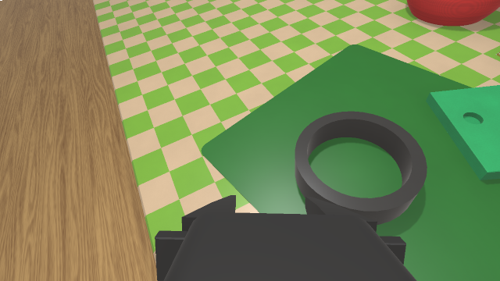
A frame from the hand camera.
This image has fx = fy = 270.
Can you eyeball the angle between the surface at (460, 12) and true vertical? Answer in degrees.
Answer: 17
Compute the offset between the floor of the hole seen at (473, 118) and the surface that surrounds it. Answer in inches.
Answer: 0.2
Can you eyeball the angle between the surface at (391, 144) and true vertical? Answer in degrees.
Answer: 0
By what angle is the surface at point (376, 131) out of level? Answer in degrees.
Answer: 90
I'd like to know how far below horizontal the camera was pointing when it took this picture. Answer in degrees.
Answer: 49
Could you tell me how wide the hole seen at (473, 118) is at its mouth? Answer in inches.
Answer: 0.6
